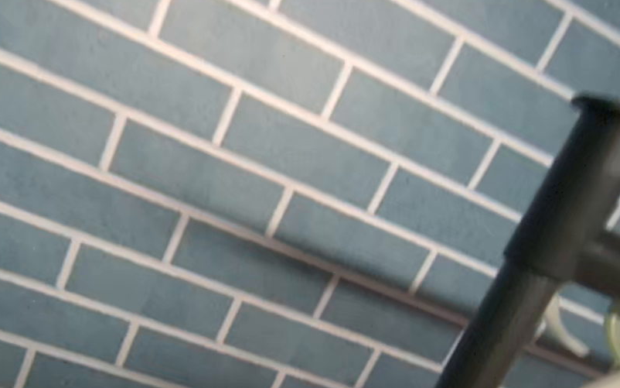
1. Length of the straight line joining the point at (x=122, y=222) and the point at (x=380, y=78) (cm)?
Approximately 19.3 cm.
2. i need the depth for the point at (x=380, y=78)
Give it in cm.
Approximately 37.9 cm.
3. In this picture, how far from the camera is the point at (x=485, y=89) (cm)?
Approximately 41.5 cm.
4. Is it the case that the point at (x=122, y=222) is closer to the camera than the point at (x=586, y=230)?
No.
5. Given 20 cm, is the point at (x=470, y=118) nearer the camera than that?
No.
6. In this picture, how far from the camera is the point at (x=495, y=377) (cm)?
Approximately 19.6 cm.
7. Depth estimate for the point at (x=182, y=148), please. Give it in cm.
Approximately 33.1 cm.
